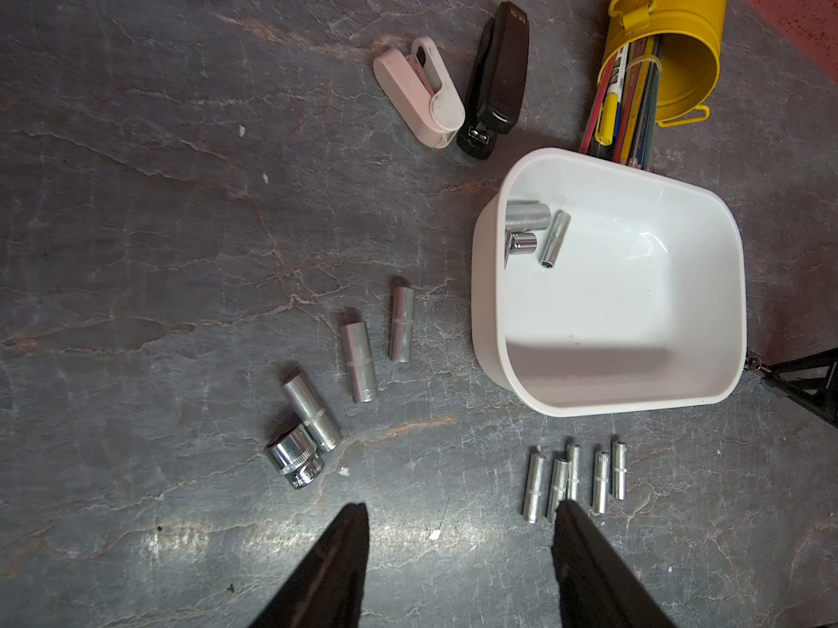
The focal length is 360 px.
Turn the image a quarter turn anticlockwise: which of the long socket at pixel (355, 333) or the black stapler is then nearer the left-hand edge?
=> The black stapler
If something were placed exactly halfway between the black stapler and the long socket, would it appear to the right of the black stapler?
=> No
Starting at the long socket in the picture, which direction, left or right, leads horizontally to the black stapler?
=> Right
